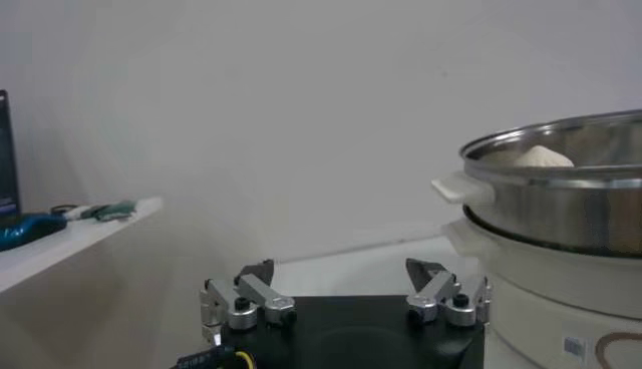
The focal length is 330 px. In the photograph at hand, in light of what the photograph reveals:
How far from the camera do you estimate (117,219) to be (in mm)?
488

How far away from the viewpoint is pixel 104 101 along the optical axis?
0.657 meters

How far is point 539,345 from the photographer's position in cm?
31.5

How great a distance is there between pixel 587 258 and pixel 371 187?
44.4cm

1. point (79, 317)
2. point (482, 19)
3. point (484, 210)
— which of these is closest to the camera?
point (484, 210)

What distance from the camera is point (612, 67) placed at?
0.612 m

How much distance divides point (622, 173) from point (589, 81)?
522mm

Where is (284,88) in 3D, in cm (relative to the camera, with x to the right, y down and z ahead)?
(-7.7, -19.2, 63.9)

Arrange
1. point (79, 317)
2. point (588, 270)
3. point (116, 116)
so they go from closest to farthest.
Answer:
point (588, 270) < point (116, 116) < point (79, 317)

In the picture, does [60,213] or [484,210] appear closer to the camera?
[484,210]

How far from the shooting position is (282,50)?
0.622 metres

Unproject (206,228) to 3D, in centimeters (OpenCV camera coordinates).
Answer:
(-25.7, 8.8, 71.6)

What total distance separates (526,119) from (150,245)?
829mm

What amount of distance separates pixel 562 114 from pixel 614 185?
0.495 meters

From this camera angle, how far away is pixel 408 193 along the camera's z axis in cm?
68.2

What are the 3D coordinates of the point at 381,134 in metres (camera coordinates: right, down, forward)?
(0.114, -0.105, 0.654)

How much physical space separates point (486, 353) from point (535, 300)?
0.327ft

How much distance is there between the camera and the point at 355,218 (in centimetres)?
70.0

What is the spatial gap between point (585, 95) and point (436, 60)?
0.296 metres

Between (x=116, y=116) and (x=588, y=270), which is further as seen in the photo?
(x=116, y=116)

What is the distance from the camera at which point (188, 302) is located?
76.3 cm

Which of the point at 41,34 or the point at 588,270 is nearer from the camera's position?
the point at 588,270

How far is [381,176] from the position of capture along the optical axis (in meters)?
0.676
